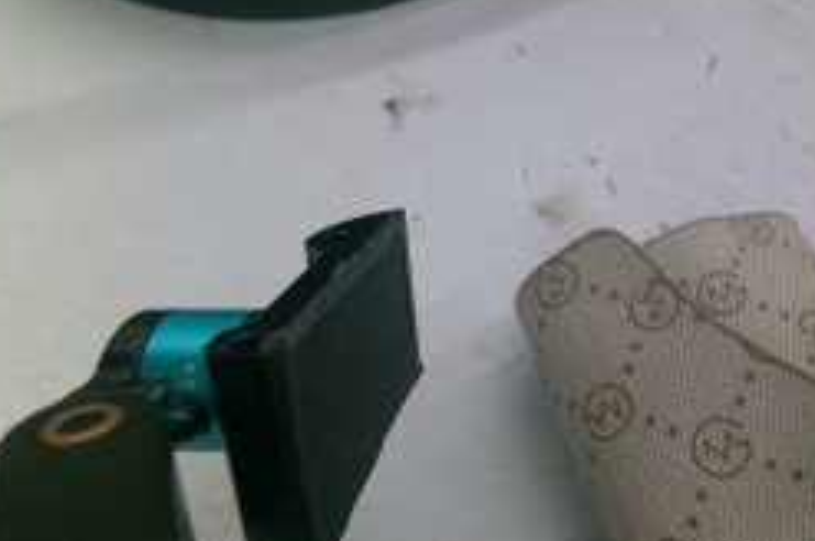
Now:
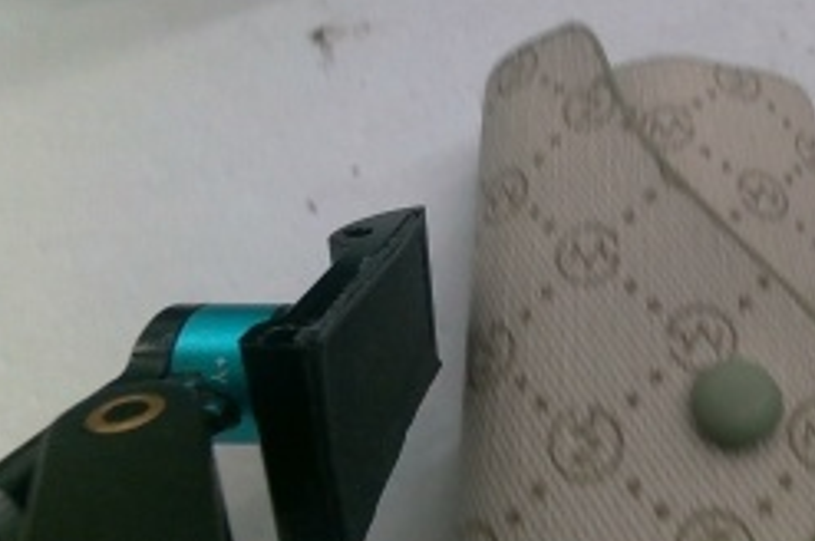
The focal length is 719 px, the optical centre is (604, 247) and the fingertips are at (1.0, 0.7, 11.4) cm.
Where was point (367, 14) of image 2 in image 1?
[433, 91]
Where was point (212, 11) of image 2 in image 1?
[303, 79]
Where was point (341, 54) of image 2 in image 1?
[409, 122]
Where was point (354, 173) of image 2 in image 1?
[416, 219]
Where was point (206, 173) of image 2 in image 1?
[290, 211]
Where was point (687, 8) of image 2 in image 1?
[703, 103]
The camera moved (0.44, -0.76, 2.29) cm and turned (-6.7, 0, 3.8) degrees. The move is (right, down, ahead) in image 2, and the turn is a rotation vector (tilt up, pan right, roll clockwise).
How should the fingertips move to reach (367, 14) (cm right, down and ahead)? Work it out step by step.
Match in image 1: (433, 91)
Lens distortion: small
With the camera's turn undone = (433, 91) rotated by (6.7, 0, -3.8) degrees = (414, 13)
Shift in x = 414 - 367 = 47 px
Pixels from centre = 414 - 604 = -190 px
Depth = (focal length * move right - pixels from centre * move ahead) / shift = (719 * 0.44 - (-190) * 2.29) / 47 = (316.36 - (-435.1)) / 47 = 751.46 / 47 = 16.0 cm
Right of the camera = (x - centre x) * depth / focal length = (367 - 604) * 16.0 / 719 = -5.3 cm
Down from the camera = (y - centre y) * depth / focal length = (14 - 247) * 16.0 / 719 = -5.2 cm
Offset = (right, down, depth) - fingertips = (-5.3, -5.2, 16.0) - (1.0, 0.7, 11.4) = (-6.3, -5.9, 4.6) cm
Between the fingers? no
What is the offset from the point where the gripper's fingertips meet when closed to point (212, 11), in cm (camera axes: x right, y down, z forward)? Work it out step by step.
Match in image 1: (303, 79)
Lens distortion: small
With the camera's turn undone = (303, 79) rotated by (6.7, 0, -3.8) degrees = (279, 9)
Shift in x = 279 - 212 = 67 px
Pixels from centre = 279 - 604 = -325 px
Depth = (focal length * move right - pixels from centre * move ahead) / shift = (719 * 0.44 - (-325) * 2.29) / 67 = (316.36 - (-744.25)) / 67 = 1060.61 / 67 = 15.8 cm
Right of the camera = (x - centre x) * depth / focal length = (212 - 604) * 15.8 / 719 = -8.6 cm
Down from the camera = (y - centre y) * depth / focal length = (11 - 247) * 15.8 / 719 = -5.2 cm
Offset = (right, down, depth) - fingertips = (-8.6, -5.2, 15.8) - (1.0, 0.7, 11.4) = (-9.6, -5.9, 4.4) cm
Between the fingers? no
